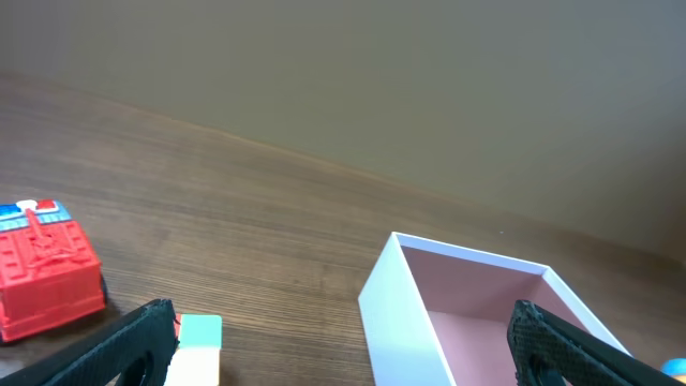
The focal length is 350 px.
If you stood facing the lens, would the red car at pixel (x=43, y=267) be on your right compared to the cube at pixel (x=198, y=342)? yes
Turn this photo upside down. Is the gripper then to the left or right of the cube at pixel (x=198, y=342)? left
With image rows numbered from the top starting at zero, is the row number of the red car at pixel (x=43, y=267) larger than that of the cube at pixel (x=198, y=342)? no
